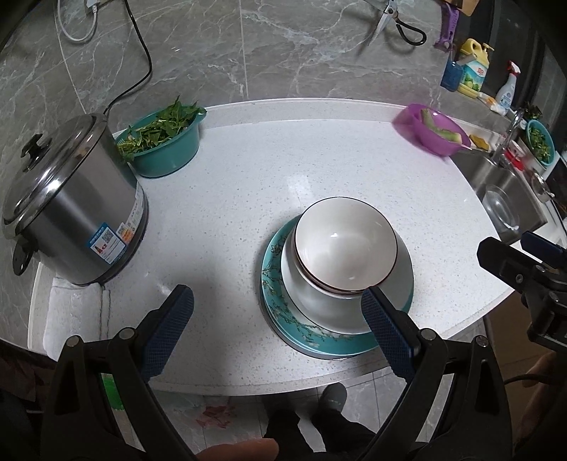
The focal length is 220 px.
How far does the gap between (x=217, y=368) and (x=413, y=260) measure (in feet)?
0.965

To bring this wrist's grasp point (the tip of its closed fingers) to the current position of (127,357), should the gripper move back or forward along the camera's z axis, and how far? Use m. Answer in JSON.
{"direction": "back", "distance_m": 0.078}

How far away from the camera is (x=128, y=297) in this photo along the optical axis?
25.5 centimetres

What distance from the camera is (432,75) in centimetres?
39.5

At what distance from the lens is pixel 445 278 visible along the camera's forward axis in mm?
249

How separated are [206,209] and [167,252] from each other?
9.3 centimetres

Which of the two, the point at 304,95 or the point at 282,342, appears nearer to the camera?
the point at 282,342

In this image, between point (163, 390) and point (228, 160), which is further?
point (228, 160)

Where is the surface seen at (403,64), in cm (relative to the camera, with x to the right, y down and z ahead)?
(33.7, -45.5, 38.6)

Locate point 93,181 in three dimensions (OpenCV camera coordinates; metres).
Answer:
(-0.228, -0.063, 0.193)

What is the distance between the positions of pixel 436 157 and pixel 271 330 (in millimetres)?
516

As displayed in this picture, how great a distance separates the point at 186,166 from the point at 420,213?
44.8cm

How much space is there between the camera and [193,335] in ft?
0.752

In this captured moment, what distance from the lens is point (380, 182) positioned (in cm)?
35.7

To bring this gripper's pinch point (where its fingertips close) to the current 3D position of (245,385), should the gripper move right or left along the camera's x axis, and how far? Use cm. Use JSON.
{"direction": "left", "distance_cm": 3.6}

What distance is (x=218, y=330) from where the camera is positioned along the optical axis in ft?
0.770

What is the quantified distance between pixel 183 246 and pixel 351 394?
3.212 feet

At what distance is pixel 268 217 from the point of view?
323 mm

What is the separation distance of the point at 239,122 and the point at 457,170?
0.554 meters

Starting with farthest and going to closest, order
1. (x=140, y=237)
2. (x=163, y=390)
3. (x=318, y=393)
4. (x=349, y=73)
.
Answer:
1. (x=318, y=393)
2. (x=349, y=73)
3. (x=140, y=237)
4. (x=163, y=390)

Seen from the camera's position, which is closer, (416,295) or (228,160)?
(416,295)

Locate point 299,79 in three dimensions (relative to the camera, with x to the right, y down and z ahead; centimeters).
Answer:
(5.2, -37.6, 44.3)

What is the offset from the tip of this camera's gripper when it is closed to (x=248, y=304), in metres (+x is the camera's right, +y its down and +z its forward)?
(-0.036, 0.051, 0.122)

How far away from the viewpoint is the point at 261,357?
0.711ft

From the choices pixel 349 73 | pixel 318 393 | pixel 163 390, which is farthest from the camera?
pixel 318 393

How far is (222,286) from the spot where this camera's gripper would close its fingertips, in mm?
156

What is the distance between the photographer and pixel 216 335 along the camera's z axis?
0.758 ft
